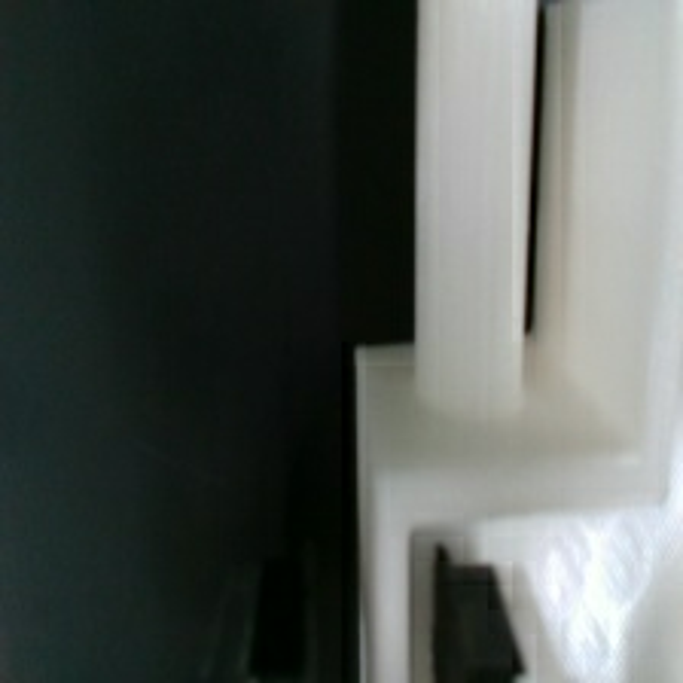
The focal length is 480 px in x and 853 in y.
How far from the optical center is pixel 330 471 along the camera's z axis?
0.086 metres

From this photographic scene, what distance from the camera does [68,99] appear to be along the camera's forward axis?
0.246ft

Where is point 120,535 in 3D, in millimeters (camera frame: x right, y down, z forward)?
(-40, 20, 86)

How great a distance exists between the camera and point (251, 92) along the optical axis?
3.00 inches

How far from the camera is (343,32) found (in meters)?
0.076

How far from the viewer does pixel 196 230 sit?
7.9 cm

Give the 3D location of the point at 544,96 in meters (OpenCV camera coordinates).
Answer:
(0.030, -0.021, 0.073)

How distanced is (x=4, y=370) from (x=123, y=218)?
0.025m

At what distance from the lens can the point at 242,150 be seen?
0.077m

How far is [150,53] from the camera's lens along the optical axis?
0.075m

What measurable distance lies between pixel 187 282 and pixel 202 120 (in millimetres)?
15

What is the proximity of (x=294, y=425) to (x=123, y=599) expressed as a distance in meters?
0.036

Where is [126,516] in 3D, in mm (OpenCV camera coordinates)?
(-39, 18, 86)

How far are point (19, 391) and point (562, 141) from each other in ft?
0.299

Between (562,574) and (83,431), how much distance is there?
0.084 meters

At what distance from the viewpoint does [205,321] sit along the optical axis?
0.081 meters

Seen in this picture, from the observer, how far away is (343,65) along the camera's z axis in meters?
0.076
